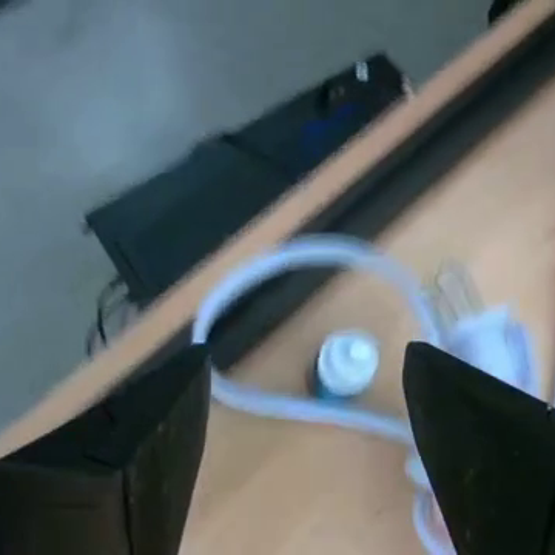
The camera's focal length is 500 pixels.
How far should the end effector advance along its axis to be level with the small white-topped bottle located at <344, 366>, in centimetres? 3.8
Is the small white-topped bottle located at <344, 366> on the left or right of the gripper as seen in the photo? right
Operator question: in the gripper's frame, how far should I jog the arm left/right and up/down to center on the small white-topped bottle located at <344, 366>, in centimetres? right 1.4 and down 2.0
